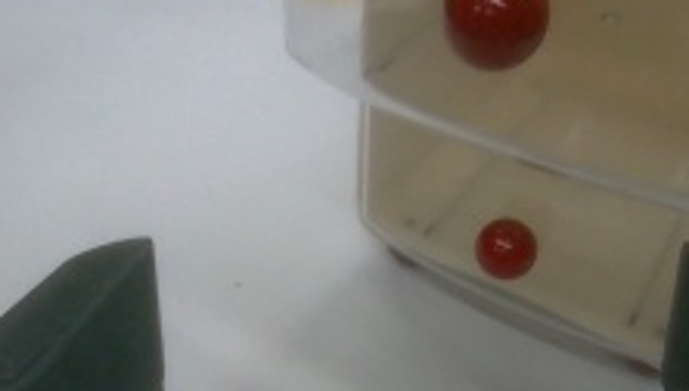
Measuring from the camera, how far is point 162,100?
1.173 ft

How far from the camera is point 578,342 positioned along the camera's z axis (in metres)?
0.236

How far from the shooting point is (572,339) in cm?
23.7

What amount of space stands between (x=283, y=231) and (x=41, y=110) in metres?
0.158

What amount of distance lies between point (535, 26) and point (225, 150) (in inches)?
9.16

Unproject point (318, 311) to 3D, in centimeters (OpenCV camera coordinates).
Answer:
(-1.0, 4.3, 24.7)

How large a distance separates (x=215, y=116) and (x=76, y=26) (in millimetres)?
142

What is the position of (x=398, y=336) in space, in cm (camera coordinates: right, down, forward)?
(1.9, 5.0, 23.8)

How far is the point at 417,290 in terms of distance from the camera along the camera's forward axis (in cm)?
25.6

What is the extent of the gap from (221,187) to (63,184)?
0.071 metres

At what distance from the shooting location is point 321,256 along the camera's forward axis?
0.269 meters

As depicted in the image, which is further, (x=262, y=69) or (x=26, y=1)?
(x=26, y=1)

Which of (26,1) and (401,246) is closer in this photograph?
(401,246)

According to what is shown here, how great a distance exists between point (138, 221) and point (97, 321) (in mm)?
214

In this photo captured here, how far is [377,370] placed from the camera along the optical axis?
22.7cm

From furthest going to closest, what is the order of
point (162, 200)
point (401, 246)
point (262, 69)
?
point (262, 69) > point (162, 200) > point (401, 246)

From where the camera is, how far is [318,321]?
24.3cm

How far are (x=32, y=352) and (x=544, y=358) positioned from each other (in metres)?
0.196

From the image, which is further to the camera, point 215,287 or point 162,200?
point 162,200

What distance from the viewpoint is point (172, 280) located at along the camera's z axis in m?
0.258

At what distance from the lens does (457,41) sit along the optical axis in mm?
112

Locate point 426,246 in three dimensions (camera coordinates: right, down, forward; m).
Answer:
(0.029, 0.018, 0.240)

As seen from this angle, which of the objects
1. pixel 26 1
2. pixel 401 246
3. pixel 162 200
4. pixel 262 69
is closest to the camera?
pixel 401 246
